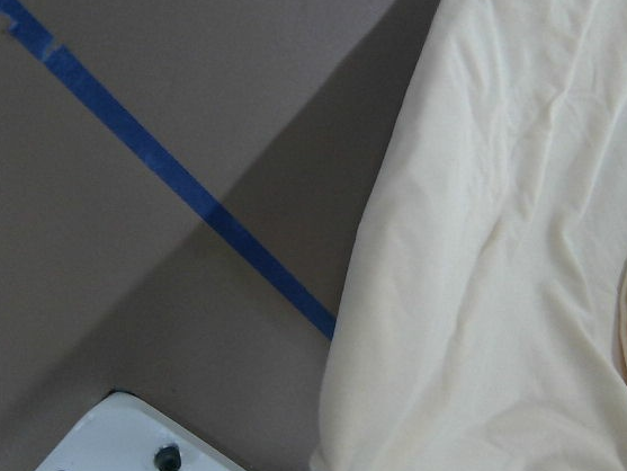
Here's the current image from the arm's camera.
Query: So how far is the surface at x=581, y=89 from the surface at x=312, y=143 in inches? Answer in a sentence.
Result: The 3D distance between the surface at x=581, y=89 and the surface at x=312, y=143 comes to 6.2 inches.
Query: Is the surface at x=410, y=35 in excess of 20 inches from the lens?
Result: No.
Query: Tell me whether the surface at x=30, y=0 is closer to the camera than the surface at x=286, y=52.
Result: Yes.
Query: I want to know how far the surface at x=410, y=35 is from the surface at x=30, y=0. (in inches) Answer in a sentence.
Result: As the crow flies, the surface at x=410, y=35 to the surface at x=30, y=0 is 6.5 inches.
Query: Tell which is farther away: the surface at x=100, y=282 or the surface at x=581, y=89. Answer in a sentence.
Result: Measured from the camera, the farther of the surface at x=100, y=282 and the surface at x=581, y=89 is the surface at x=581, y=89.
